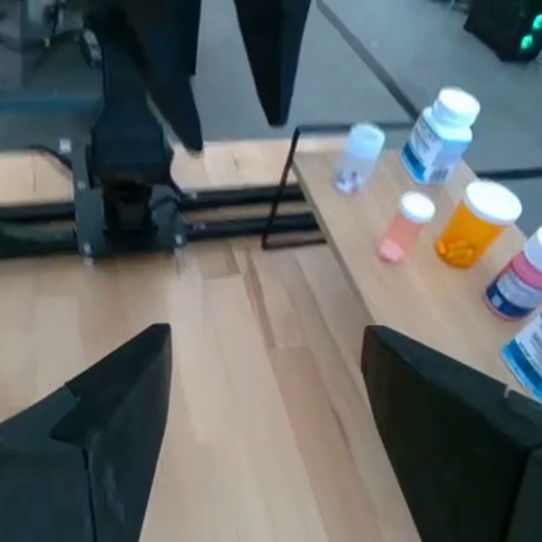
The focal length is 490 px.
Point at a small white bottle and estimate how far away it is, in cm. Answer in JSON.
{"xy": [365, 137], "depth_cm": 44.6}
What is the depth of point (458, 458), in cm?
7.0
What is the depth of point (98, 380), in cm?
7.8
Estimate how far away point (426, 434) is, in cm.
7.8
